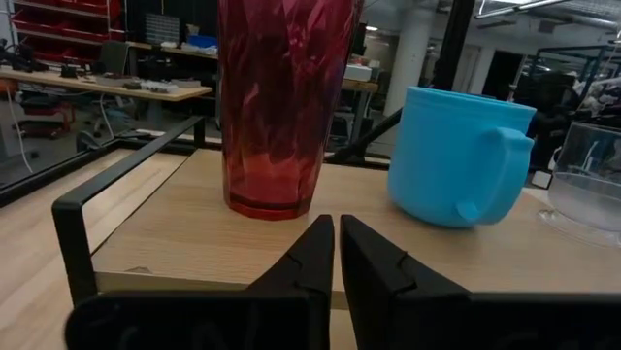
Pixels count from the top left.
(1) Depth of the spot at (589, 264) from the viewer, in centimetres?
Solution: Somewhere near 22.8 cm.
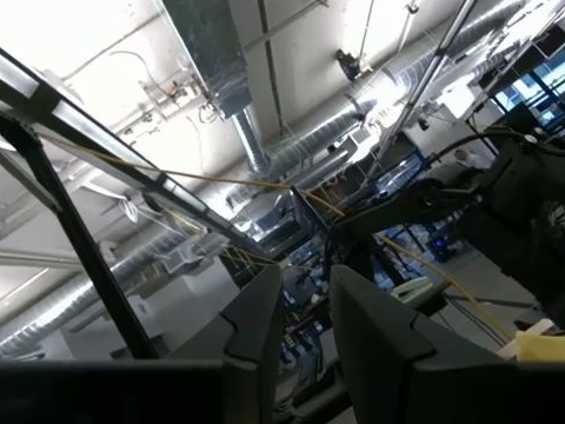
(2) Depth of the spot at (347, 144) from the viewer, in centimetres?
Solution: Somewhere near 561.8 cm.
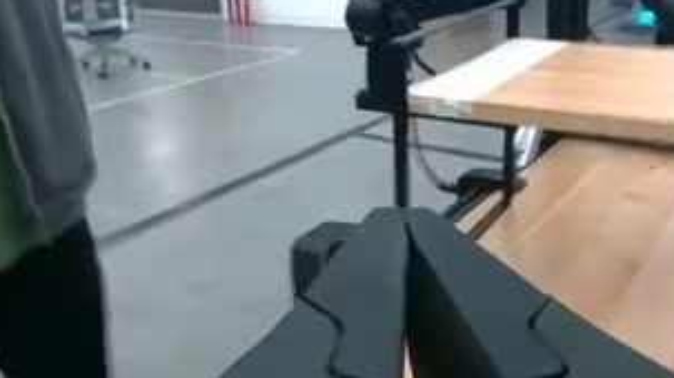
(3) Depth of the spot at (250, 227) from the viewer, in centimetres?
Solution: Somewhere near 264.9 cm.
